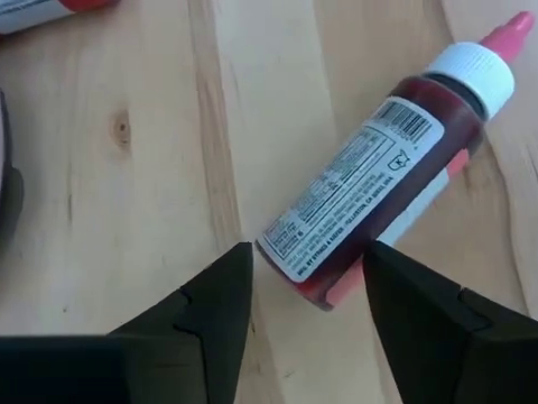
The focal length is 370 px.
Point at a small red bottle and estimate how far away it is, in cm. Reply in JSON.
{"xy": [380, 178], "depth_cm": 10.6}
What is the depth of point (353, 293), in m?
0.140
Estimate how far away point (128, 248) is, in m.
0.156
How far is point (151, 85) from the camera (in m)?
0.167
